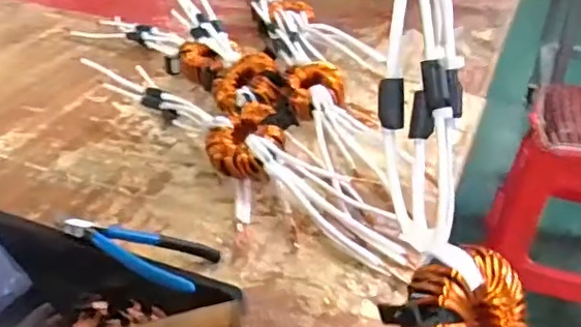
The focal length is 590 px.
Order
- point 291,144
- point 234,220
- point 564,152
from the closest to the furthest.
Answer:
point 234,220
point 291,144
point 564,152

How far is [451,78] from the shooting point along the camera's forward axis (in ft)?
1.187

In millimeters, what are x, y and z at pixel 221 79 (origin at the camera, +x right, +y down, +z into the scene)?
(-89, -111, 791)

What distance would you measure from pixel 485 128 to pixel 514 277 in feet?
6.729

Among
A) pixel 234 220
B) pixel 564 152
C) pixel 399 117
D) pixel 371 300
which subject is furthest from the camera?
pixel 564 152

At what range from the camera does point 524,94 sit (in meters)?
2.103

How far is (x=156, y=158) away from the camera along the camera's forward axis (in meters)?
0.724

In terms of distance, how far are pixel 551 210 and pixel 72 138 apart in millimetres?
1174

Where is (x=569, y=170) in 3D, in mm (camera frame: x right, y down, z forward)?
(554, 13, 1125)

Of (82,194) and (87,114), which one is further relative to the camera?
(87,114)

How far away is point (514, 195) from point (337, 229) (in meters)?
0.828

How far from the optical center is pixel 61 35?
97.2 cm

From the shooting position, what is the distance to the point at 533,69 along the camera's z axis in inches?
80.94

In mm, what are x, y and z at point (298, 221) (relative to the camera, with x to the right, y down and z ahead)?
(10, 62, 628)

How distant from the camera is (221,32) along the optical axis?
859 mm

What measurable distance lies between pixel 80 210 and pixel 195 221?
12.9 cm

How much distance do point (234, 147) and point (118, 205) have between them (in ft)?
0.459

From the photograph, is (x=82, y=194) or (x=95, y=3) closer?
(x=82, y=194)

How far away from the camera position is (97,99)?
0.836m

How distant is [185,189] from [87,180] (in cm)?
11.5

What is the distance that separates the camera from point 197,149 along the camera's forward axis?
0.731m

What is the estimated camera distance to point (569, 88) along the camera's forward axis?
1.288m

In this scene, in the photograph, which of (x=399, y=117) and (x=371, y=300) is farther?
(x=371, y=300)
